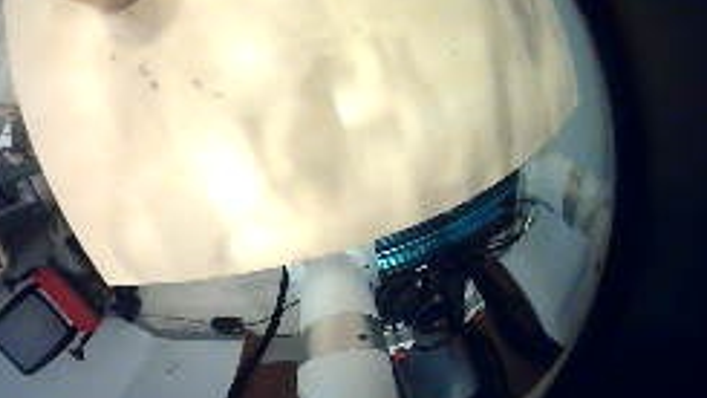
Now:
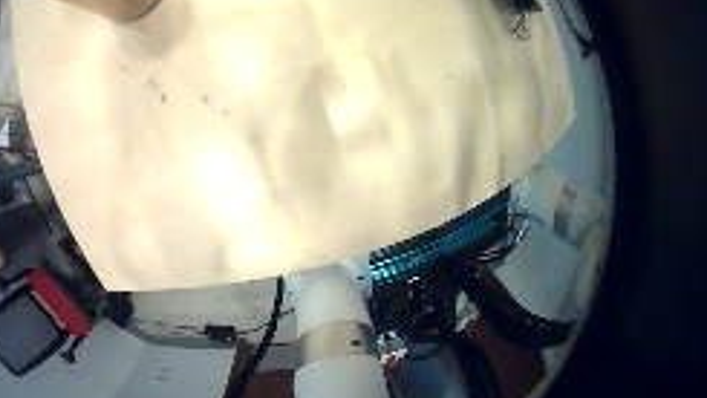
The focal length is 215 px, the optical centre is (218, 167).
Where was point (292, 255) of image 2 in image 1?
[294, 244]
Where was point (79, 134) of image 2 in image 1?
[74, 127]
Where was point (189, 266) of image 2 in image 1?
[189, 258]
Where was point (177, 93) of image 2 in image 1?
[169, 80]
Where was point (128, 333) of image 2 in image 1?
[137, 328]
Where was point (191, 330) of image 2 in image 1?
[199, 323]
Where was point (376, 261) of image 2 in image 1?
[382, 249]
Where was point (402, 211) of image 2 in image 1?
[408, 196]
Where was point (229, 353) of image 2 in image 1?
[237, 345]
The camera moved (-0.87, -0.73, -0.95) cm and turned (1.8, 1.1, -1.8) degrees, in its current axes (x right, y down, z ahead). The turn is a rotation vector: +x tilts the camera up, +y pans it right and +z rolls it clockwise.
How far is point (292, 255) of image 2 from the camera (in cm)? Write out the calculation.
In image 1: (294, 244)
Lens distortion: small
Corrected for the turn = (294, 244) rotated by (-1.8, -1.1, 1.8) degrees = (288, 253)
Parallax in x = 288 − 292 = -4 px, too small to triangulate
Depth ≈ 26.3 cm
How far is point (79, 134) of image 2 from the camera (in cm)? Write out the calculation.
In image 1: (74, 127)
Lens distortion: too large to triangulate
Depth ≈ 30.2 cm
